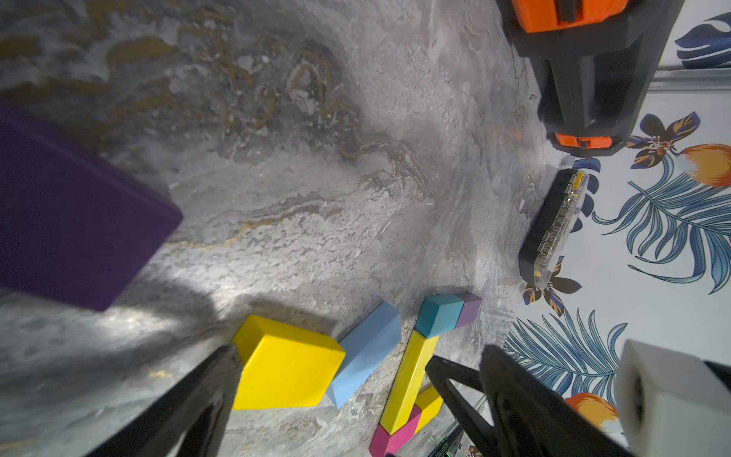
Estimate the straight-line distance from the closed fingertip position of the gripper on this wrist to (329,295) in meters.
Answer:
0.050

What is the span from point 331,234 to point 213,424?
3.09 inches

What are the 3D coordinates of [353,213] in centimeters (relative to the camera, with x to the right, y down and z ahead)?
(-0.4, -0.2, 13.5)

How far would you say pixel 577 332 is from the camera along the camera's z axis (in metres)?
0.576

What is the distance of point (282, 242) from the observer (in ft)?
0.362

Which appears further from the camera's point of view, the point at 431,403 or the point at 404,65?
the point at 431,403

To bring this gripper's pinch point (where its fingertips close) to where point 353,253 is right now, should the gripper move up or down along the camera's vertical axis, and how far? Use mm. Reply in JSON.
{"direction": "up", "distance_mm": 31}

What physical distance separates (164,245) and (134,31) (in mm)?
55

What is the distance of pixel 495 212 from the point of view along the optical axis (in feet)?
0.969

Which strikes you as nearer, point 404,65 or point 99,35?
point 99,35

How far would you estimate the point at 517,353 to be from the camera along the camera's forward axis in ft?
2.116

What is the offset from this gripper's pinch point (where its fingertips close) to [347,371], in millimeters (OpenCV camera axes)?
(-7, 35, 56)

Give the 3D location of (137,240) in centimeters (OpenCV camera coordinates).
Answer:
(-5.6, 0.6, 6.4)

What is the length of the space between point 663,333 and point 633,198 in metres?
0.254

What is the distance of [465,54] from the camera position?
0.539ft

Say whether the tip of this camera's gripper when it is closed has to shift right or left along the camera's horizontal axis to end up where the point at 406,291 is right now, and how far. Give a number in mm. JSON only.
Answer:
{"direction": "right", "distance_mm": 36}

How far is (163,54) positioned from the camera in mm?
69

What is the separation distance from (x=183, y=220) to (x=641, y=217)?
0.792m

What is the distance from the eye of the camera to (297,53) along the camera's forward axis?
0.303 feet

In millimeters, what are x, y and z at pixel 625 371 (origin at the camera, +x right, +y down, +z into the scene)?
(118, 64, 114)

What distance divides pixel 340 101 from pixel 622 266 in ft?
2.390

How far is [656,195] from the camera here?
0.526 metres

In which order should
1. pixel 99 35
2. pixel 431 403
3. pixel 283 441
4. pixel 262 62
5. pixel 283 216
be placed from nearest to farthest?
pixel 99 35 < pixel 262 62 < pixel 283 216 < pixel 283 441 < pixel 431 403

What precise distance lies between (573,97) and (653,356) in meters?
0.204

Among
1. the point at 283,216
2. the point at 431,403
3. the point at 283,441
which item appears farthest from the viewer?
the point at 431,403

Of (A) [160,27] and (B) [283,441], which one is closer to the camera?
(A) [160,27]

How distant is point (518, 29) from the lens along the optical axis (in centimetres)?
17.3
